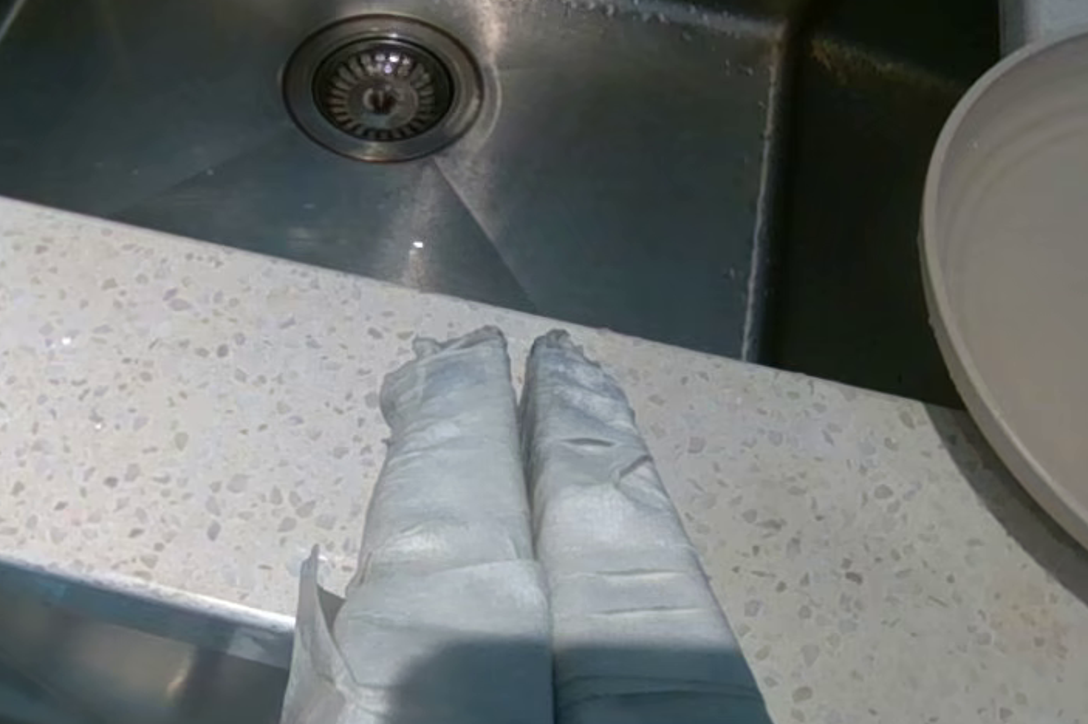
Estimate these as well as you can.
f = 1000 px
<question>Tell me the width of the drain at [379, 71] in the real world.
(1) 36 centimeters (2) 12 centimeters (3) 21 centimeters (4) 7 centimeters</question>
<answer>(2)</answer>
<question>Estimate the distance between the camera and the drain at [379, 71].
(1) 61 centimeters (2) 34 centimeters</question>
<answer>(1)</answer>
